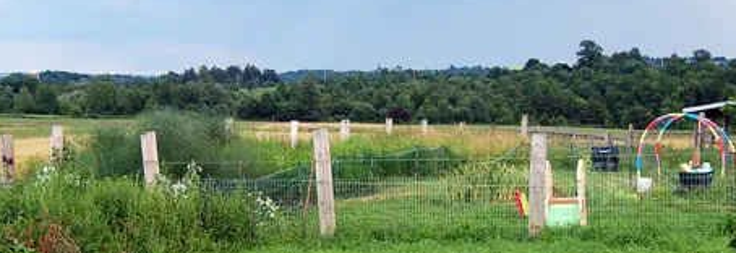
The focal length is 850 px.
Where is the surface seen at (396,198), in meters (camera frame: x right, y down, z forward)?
(0.40, 1.00, 11.75)

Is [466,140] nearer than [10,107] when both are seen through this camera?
Yes

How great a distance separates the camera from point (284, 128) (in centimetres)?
3431

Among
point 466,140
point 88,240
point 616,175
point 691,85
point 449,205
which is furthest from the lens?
point 691,85

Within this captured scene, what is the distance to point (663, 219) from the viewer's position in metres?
10.1

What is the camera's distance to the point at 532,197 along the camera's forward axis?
964cm

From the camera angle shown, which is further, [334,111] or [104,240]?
[334,111]

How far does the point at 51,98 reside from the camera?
59300 millimetres

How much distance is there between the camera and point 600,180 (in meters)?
12.6

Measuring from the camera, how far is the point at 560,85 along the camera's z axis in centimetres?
5945

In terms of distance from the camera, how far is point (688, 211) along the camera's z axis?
35.7 feet

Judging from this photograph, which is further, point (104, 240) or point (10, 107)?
point (10, 107)

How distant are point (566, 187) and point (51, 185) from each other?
742 cm

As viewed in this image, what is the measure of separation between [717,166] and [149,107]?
1368 centimetres

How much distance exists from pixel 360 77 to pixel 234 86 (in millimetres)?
11554

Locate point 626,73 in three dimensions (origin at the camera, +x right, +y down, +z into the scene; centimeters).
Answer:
(1849, -377, 6005)

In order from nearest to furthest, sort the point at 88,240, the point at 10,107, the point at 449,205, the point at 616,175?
1. the point at 88,240
2. the point at 449,205
3. the point at 616,175
4. the point at 10,107

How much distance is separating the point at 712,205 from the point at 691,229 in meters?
1.49

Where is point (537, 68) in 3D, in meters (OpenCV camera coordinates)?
(14.48, -4.92, 71.93)

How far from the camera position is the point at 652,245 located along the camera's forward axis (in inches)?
352

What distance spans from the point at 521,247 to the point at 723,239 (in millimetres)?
2282

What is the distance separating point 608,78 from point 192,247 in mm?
51716

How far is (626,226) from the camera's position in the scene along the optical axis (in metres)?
9.61
